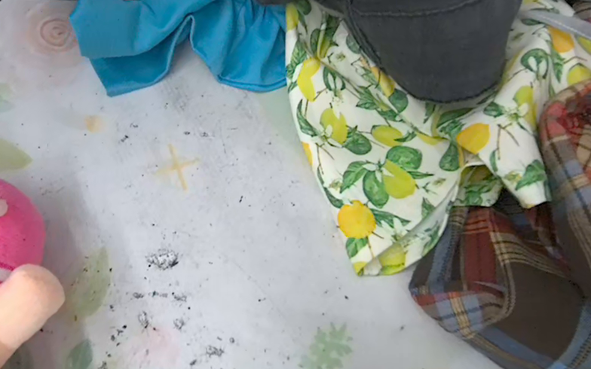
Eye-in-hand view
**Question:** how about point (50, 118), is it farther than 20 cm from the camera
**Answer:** Yes.

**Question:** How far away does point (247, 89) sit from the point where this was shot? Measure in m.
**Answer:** The camera is 0.356 m from point (247, 89).

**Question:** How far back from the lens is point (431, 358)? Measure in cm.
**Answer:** Close to 29.8 cm.

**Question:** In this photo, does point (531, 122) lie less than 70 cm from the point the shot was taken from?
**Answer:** Yes.

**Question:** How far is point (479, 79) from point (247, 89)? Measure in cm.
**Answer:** Roughly 15.1 cm.

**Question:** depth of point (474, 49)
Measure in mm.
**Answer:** 283 mm or so.

